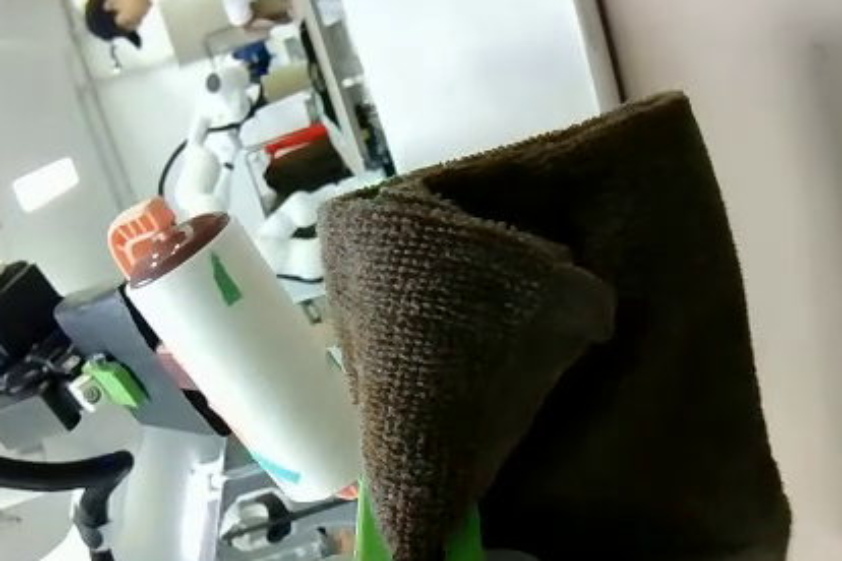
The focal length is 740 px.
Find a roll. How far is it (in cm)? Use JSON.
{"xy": [208, 293], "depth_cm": 23.9}
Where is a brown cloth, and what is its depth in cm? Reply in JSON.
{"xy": [537, 293], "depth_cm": 12.1}
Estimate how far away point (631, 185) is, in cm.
13.6
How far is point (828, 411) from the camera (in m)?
0.207
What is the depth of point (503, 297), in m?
0.120
